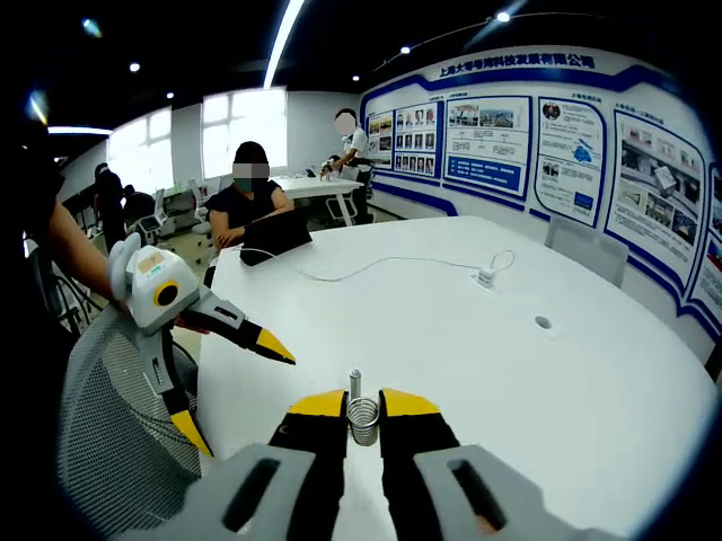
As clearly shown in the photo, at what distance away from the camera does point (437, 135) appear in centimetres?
250.4

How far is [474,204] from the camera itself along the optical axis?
2.369m

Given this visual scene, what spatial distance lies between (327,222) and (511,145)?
210.8cm

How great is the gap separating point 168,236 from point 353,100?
4568mm

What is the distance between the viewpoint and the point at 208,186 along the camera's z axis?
3476mm

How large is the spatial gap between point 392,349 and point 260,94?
16.028ft

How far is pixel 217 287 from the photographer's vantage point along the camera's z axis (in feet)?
1.569

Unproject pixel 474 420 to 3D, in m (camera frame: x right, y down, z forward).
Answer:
(0.130, 0.168, 0.224)

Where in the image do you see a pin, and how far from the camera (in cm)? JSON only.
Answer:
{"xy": [354, 383], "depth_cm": 23.2}

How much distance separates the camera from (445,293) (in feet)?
1.556

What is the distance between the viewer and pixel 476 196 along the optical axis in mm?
2307

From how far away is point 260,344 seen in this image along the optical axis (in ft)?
0.705

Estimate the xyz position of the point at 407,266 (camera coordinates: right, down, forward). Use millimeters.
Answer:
(105, -32, 579)

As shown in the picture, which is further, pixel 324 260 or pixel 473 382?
pixel 324 260

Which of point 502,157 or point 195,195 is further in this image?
point 195,195

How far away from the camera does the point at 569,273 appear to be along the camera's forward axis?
1.917 feet

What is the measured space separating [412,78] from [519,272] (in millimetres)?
3435
